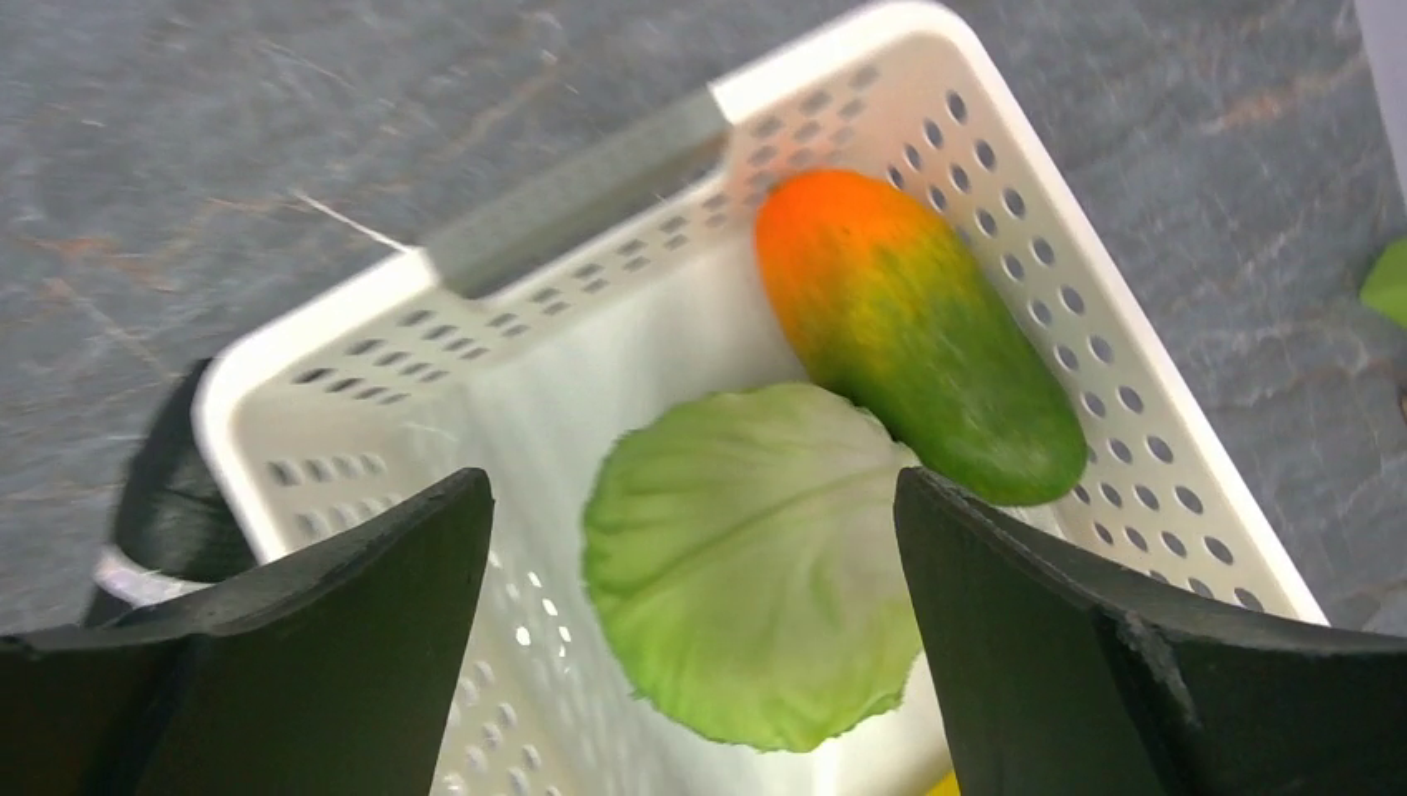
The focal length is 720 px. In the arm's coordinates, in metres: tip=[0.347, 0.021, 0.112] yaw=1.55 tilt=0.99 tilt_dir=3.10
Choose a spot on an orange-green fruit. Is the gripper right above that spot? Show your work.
Orange-green fruit: at (906, 339)
Where the gripper would land: (690, 480)
Gap right in the image ≈ 0.058 m
Gap up in the image ≈ 0.037 m
Image right, in the arm's axes = (cos(yaw), sin(yaw)) = (cos(1.55), sin(1.55)) = (0.021, 1.000)
Image up, in the arm's axes = (-sin(yaw), cos(yaw)) = (-1.000, 0.021)
Move = gap right · image right + gap up · image up = 0.058 · (0.021, 1.000) + 0.037 · (-1.000, 0.021) = (-0.036, 0.059) m
Target = tip + move = (0.347, 0.021) + (-0.036, 0.059) = (0.311, 0.080) m
Length of the move = √((-0.036)² + 0.059²) = 0.069 m
Lined up (within 0.02 m)? 0.069 ≥ 0.02, so no
